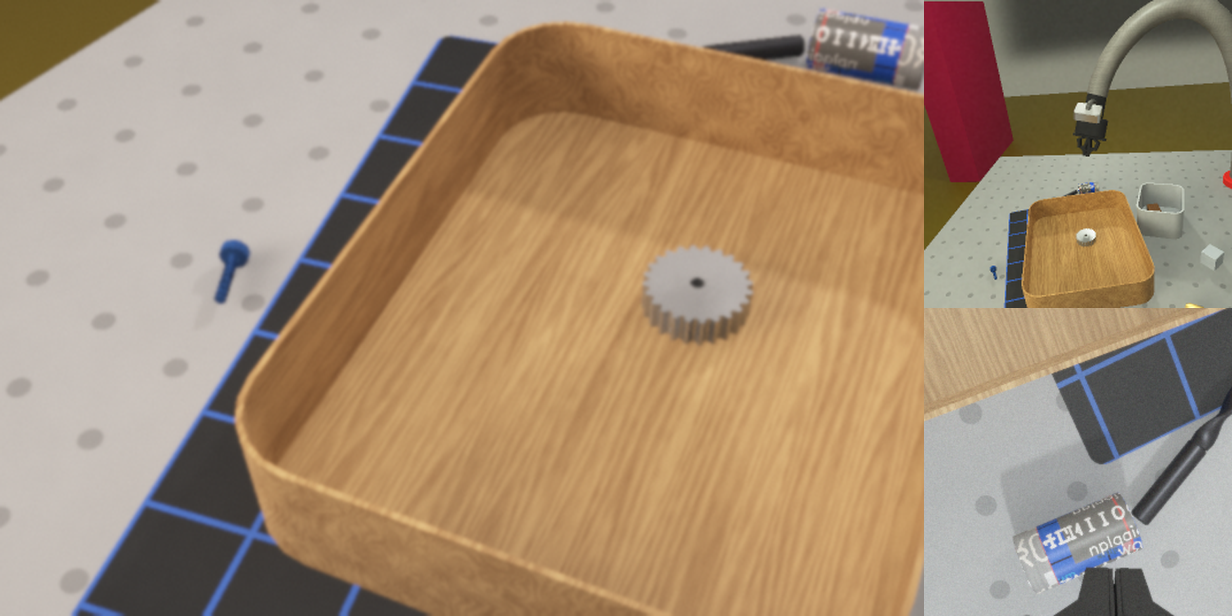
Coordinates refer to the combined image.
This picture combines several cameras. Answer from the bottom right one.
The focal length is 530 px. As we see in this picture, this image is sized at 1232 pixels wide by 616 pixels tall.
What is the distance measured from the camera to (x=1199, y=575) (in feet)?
1.036

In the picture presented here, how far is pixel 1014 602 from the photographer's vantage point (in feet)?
0.981

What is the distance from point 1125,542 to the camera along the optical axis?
0.267 metres

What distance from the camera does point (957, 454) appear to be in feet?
0.906

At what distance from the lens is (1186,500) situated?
0.304 meters

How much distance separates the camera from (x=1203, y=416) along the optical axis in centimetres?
29.4

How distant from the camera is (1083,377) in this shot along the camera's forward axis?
0.278 m
